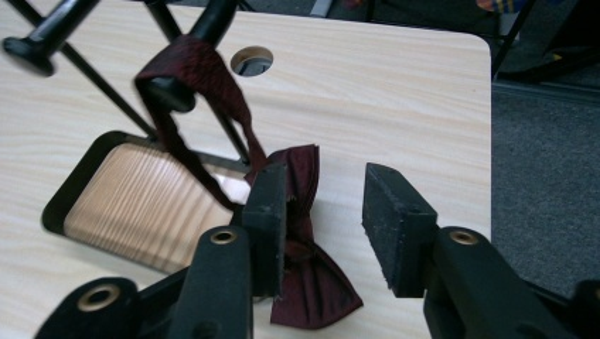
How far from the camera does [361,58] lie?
33.3 centimetres

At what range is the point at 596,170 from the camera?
2.907 ft

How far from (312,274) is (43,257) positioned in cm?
23.3

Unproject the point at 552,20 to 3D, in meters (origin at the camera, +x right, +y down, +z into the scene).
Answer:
(0.965, -0.571, 1.160)

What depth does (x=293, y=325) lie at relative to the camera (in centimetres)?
19.8

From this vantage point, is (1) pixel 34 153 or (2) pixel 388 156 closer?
(2) pixel 388 156

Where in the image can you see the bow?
(300, 233)

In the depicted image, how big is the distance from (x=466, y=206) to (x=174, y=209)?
240mm

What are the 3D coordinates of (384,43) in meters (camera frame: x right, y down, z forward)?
(0.095, -0.142, 0.341)

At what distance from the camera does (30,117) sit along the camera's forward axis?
339mm

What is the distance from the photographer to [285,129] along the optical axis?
29.9 centimetres

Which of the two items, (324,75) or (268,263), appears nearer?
(268,263)

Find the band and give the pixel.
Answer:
(191, 78)

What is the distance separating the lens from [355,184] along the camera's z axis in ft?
0.87

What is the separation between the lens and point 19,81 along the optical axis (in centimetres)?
36.8

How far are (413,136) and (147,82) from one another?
9.96 inches

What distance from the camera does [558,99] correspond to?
100.6 cm

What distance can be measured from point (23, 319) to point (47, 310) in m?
0.02

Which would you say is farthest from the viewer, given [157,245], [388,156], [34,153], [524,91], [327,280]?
[524,91]
